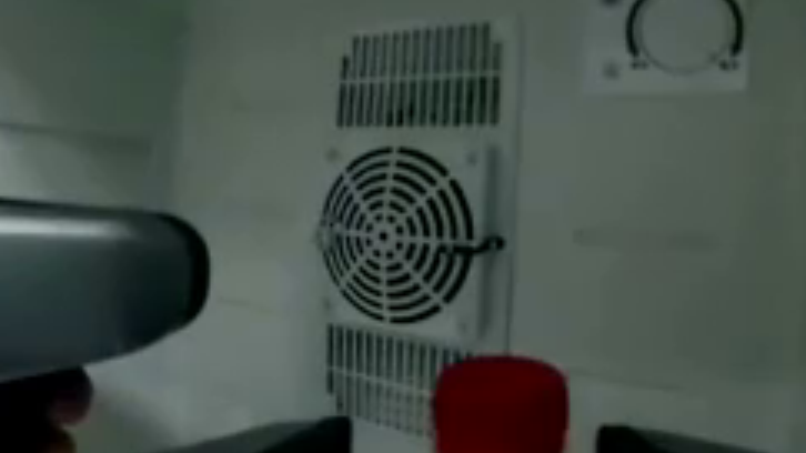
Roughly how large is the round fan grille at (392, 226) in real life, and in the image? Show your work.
Real span ≈ 8.4 cm
Edge pixels: (354, 157), (439, 311)
Apparent span = √((439 - 354)² + (311 - 157)²) = 176 px
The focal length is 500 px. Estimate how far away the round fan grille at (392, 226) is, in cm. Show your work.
Depth = focal length · real span / apparent span = 500 · 8.4 / 176 = 23.9 cm
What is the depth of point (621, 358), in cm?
18.8
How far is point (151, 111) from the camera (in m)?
0.286
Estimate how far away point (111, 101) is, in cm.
26.1
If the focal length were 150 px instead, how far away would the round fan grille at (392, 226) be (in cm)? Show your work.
Depth = focal length · real span / apparent span = 150 · 8.4 / 176 = 7.2 cm
